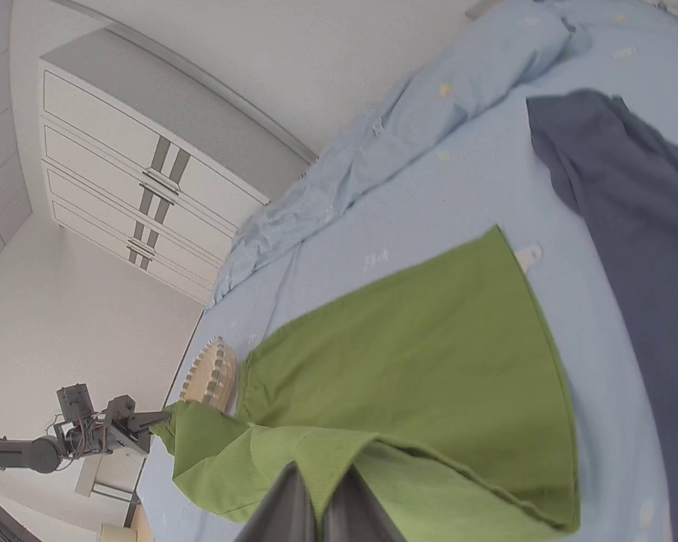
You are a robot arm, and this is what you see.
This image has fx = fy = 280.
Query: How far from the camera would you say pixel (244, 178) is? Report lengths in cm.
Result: That's 135.0 cm.
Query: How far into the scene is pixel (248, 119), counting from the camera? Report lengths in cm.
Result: About 154.5 cm.
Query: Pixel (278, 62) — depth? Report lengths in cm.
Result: Approximately 131.0 cm.
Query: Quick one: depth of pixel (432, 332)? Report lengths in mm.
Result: Roughly 279 mm from the viewpoint.
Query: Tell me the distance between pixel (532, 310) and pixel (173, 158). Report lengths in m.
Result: 1.577 m or so.
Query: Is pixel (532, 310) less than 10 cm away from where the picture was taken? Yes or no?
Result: No
